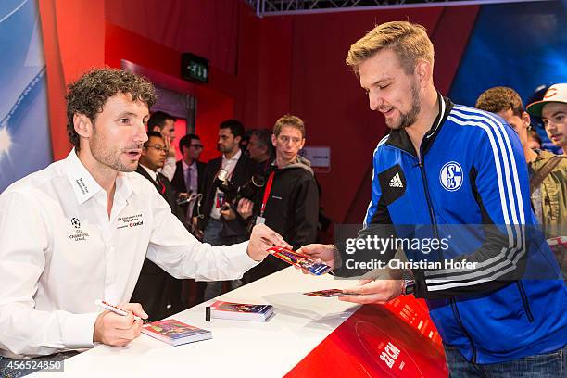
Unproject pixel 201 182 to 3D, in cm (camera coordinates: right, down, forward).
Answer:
(-93, -7, 625)

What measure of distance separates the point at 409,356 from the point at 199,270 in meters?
0.94

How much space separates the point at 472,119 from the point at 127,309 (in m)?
1.23

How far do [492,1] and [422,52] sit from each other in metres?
6.59

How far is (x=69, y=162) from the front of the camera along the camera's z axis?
208 cm

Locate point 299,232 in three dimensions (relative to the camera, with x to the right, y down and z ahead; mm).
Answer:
(122, 325, 4137)

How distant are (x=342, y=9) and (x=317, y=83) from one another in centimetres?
114

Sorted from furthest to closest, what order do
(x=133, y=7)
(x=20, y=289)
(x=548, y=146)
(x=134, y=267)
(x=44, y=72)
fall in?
1. (x=548, y=146)
2. (x=133, y=7)
3. (x=44, y=72)
4. (x=134, y=267)
5. (x=20, y=289)

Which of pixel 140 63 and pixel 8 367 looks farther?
pixel 140 63

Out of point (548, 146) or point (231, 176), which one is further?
point (548, 146)

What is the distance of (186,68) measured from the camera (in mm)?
6406

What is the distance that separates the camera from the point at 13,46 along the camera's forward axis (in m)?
3.86

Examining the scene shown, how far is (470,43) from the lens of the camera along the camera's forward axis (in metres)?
7.73

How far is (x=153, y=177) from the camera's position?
3932 millimetres

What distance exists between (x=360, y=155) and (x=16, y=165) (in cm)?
527

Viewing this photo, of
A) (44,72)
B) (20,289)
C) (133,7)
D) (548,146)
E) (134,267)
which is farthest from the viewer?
(548,146)

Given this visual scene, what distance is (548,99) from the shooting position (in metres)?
2.81

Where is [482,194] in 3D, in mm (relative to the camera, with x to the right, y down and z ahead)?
(596, 15, 1643)

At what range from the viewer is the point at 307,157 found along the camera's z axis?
8438 millimetres

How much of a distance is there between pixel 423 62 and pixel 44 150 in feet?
10.8

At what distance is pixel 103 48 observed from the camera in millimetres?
4902

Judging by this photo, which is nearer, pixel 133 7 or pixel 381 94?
pixel 381 94

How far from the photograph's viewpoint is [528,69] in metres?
7.49
